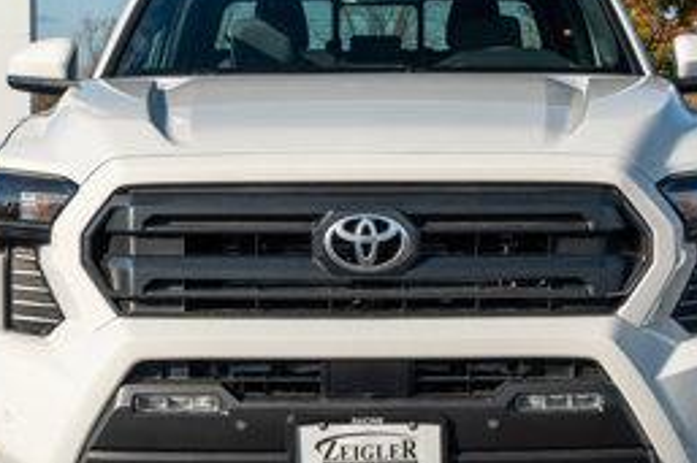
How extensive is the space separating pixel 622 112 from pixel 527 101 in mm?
255

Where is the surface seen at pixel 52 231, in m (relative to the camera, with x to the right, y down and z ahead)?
(-0.65, 0.00, 4.11)

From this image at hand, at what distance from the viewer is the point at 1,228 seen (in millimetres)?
4198

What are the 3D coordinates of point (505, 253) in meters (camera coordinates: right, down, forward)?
(0.34, 0.05, 4.04)

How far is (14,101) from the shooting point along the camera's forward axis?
1006 inches

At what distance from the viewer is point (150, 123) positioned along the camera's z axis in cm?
431

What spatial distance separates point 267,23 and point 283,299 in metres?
1.99

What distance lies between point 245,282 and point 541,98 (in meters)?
1.04

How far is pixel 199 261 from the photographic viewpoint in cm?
402

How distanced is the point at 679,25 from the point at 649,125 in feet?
98.4

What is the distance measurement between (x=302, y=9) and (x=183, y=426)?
2.23 meters

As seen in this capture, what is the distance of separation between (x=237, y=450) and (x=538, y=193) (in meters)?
0.86

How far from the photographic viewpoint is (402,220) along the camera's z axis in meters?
4.02

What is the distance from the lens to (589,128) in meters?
4.23

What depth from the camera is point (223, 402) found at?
397cm

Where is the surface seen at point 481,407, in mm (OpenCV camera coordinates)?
(282, 374, 3932)

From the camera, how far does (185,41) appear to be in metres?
5.75

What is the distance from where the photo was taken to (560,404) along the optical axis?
3.95 meters
